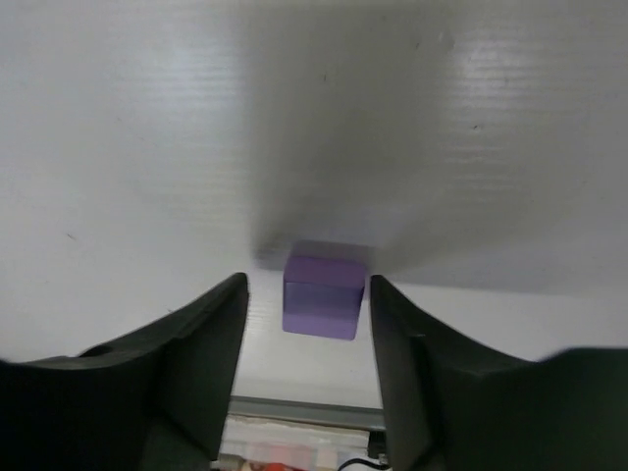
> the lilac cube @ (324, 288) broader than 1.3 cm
Yep.
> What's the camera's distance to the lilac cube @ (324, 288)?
Somewhere near 13.7 cm.
